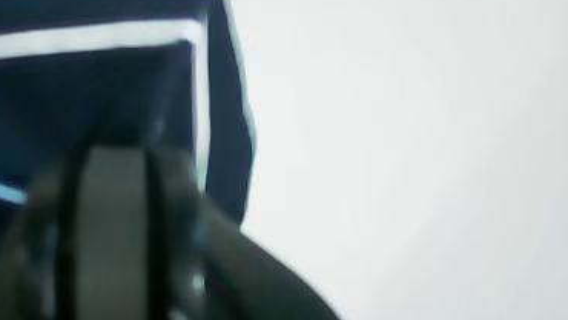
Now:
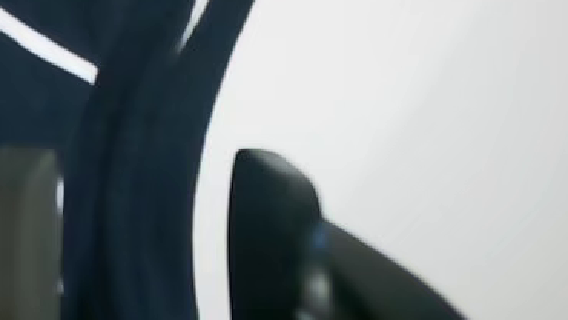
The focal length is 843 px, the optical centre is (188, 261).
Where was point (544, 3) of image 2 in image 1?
[436, 275]
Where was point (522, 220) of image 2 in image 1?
out of view
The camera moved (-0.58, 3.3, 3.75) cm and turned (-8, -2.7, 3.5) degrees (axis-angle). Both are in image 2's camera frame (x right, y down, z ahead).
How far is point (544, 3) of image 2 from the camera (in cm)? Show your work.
Same point in image 1: (436, 275)
Lens distortion: small
With the camera's turn undone = (436, 275) rotated by (8, 2.7, -3.5) degrees = (479, 139)
Parallax in y = 139 − 3 = 136 px
Pixels from centre = 139 − 261 = -122 px
Depth = (focal length × move down − pixels from centre × move ahead) / parallax = (843 × 3.3 − (-122) × 3.75) / 136 = (2781.9 − (-457.5)) / 136 = 3239.4 / 136 = 23.8 cm
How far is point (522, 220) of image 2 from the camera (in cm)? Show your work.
Same point in image 1: out of view, so can't triangulate
Estimated depth ≈ 25.4 cm
